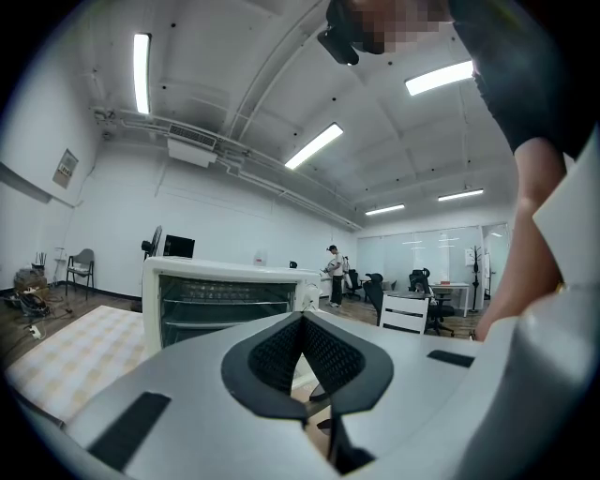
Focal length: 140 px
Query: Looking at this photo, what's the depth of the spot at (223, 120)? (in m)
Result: Somewhere near 1.92 m.
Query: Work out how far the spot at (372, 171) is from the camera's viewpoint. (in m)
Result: Looks like 3.29 m.
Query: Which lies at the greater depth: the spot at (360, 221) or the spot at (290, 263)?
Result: The spot at (360, 221), by depth.
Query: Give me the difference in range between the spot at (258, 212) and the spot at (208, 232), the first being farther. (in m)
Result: About 0.67 m further away.
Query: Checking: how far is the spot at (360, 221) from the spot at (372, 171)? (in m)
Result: I'd say 2.45 m.
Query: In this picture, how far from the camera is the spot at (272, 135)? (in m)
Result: About 2.47 m from the camera.
